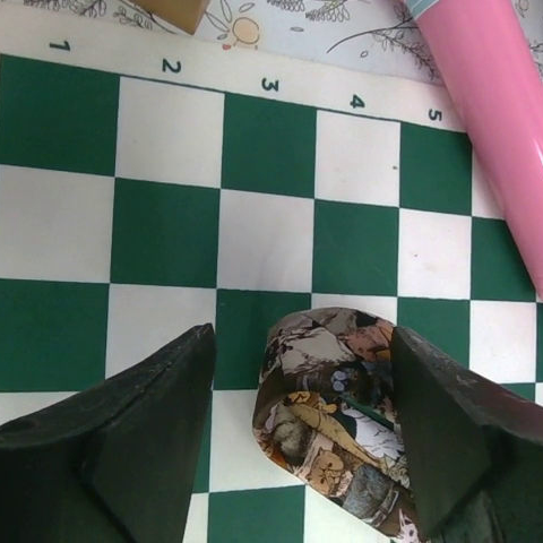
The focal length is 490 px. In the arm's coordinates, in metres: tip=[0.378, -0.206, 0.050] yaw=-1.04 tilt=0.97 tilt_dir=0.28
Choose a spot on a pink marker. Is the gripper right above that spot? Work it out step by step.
Pink marker: pixel (471, 28)
Going straight down, the gripper lands at: (296, 337)
Gap right in the image ≈ 0.070 m
Gap up in the image ≈ 0.114 m
Image right, in the arm's axes = (cos(yaw), sin(yaw)) = (cos(-1.04), sin(-1.04)) = (0.506, -0.862)
Image up, in the arm's axes = (-sin(yaw), cos(yaw)) = (0.862, 0.506)
Move = gap right * image right + gap up * image up = 0.070 * (0.506, -0.862) + 0.114 * (0.862, 0.506) = (0.134, -0.003) m
Goal = tip + move = (0.378, -0.206) + (0.134, -0.003) = (0.512, -0.209) m
Distance to move = sqrt(0.134^2 + (-0.003)^2) = 0.134 m
Lined up (within 0.02 m)? 0.134 >= 0.02, so no
